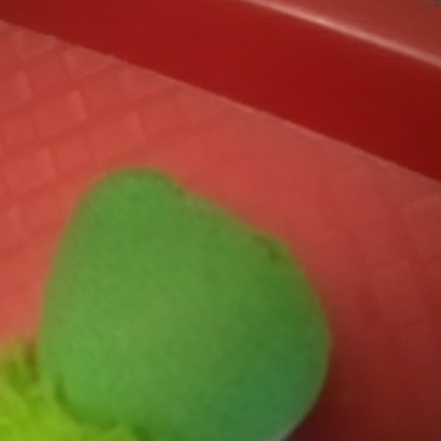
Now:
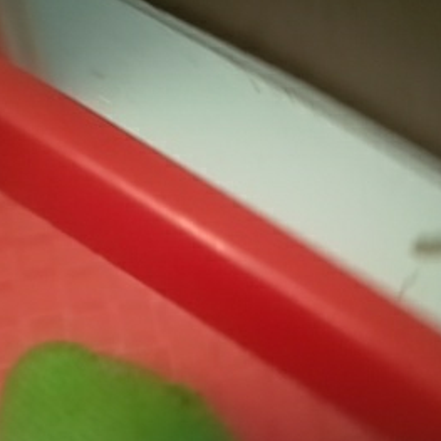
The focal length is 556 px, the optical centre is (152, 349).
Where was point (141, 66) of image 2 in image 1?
out of view
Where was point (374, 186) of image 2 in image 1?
out of view
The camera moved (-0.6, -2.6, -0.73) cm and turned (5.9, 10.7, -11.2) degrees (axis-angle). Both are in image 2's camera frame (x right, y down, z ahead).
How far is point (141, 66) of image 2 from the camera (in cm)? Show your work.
In image 1: out of view, so can't triangulate
Estimated depth ≈ 11.8 cm
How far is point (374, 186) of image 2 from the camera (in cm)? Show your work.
In image 1: out of view, so can't triangulate
Estimated depth ≈ 11.5 cm
